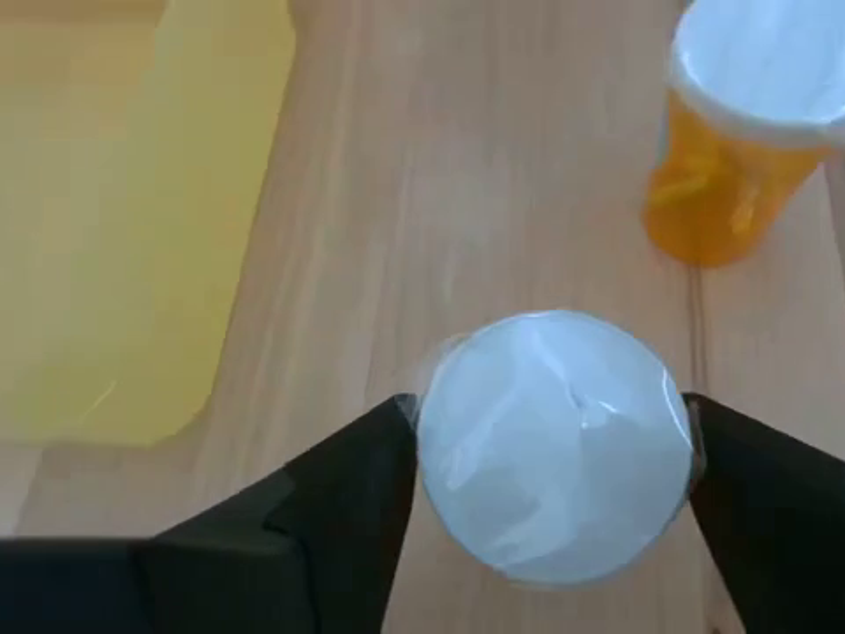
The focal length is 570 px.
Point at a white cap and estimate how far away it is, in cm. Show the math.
Position in the image: (553, 421)
Edge pixels: (533, 315), (577, 582)
Span in pixels = √((577 - 533)² + (582 - 315)²) = 271 px
Actual span ≈ 4.2 cm
Distance from the camera = focal length · actual span / span in pixels = 570 · 4.2 / 271 = 8.8 cm
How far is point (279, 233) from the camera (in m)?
0.186
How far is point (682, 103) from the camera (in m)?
0.124
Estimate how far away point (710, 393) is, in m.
0.158
